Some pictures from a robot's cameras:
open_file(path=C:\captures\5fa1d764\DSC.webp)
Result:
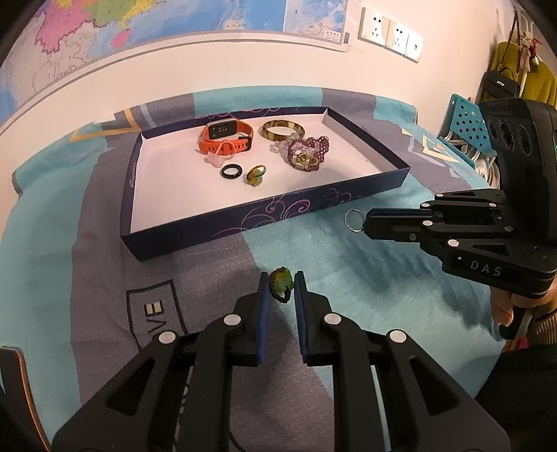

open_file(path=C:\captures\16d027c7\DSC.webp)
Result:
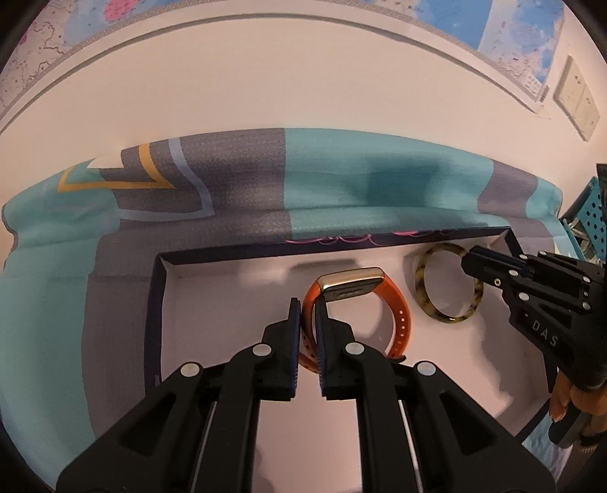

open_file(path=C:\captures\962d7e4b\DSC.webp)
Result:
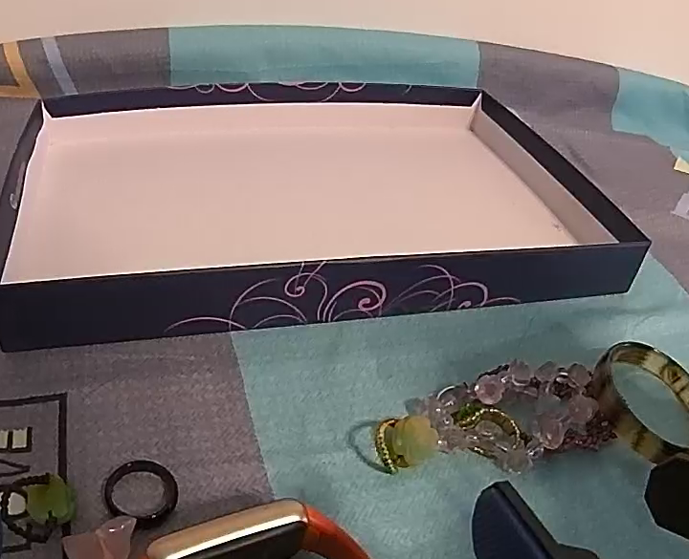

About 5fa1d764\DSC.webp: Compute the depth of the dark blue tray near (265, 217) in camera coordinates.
Roughly 0.169 m
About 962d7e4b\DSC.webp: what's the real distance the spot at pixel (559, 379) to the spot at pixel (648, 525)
Roughly 0.069 m
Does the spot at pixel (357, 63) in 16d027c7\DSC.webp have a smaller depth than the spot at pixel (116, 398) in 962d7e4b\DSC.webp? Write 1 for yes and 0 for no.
1
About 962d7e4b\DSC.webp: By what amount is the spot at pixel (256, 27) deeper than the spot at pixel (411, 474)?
Roughly 0.233 m
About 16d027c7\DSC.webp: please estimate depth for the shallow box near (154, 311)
Roughly 0.104 m
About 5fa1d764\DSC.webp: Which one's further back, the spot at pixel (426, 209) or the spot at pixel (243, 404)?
The spot at pixel (426, 209)
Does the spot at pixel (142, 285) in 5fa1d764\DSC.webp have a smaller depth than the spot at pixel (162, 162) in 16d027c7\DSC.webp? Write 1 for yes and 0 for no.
1
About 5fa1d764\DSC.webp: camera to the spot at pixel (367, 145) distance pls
Roughly 0.271 m
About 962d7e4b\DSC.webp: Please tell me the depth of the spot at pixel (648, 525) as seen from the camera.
Roughly 0.178 m
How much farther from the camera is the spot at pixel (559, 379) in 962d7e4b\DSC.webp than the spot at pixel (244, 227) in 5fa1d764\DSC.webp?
0.055 m
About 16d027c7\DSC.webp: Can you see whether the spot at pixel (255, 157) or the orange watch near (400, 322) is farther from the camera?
The spot at pixel (255, 157)
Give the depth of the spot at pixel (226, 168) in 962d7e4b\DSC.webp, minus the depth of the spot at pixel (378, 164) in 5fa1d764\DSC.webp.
0.055 m
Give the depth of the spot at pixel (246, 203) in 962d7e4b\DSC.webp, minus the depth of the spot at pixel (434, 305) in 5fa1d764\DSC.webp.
0.154 m
